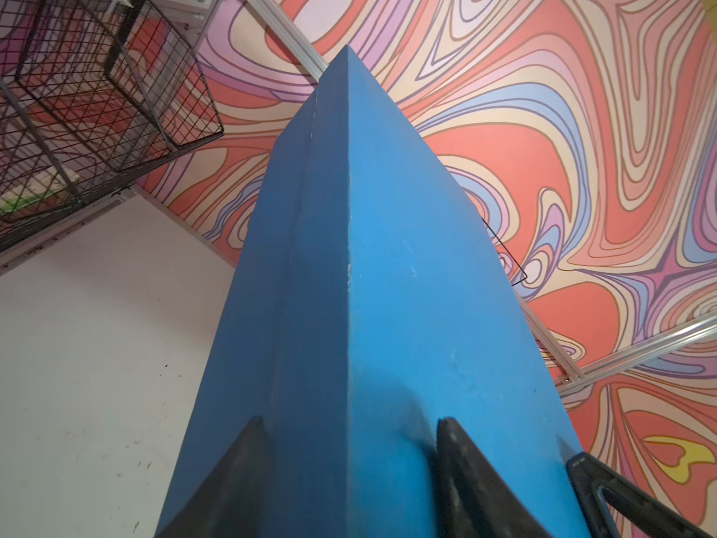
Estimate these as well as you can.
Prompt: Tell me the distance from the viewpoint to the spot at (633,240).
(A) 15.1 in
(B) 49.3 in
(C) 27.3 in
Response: (C) 27.3 in

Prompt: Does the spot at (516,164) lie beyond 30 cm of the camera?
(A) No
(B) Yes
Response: (B) Yes

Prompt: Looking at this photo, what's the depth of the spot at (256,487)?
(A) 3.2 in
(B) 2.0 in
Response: (A) 3.2 in

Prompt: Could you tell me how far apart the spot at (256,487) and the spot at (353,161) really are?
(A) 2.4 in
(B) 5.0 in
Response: (B) 5.0 in

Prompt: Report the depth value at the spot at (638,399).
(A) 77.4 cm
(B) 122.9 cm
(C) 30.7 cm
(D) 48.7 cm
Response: (A) 77.4 cm

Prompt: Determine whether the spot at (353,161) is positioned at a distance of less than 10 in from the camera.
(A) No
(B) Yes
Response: (B) Yes

